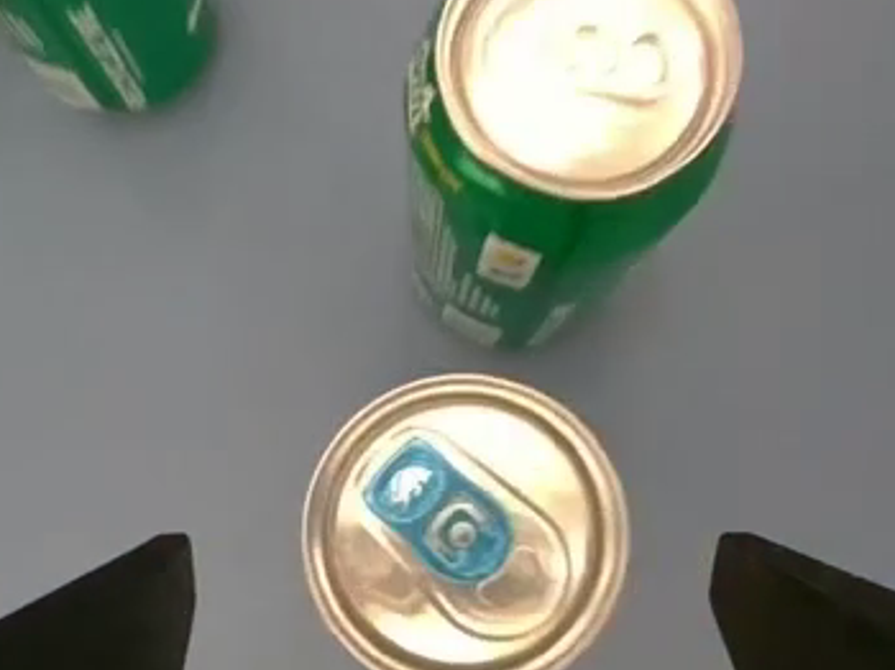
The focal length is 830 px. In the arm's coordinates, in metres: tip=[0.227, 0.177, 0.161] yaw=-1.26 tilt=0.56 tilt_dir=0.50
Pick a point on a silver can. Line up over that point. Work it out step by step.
Silver can: pixel (464, 512)
Where the gripper would land: (461, 575)
Gap right in the image ≈ 0.001 m
Gap up in the image ≈ 0.010 m
Image right, in the arm's axes = (cos(yaw), sin(yaw)) = (cos(-1.26), sin(-1.26)) = (0.306, -0.952)
Image up, in the arm's axes = (-sin(yaw), cos(yaw)) = (0.952, 0.306)
Move = gap right * image right + gap up * image up = 0.001 * (0.306, -0.952) + 0.010 * (0.952, 0.306) = (0.010, 0.002) m
Goal = tip + move = (0.227, 0.177) + (0.010, 0.002) = (0.237, 0.179) m
Distance to move = sqrt(0.010^2 + 0.002^2) = 0.010 m
Lined up already (within 0.02 m)? 0.010 < 0.02, so yes
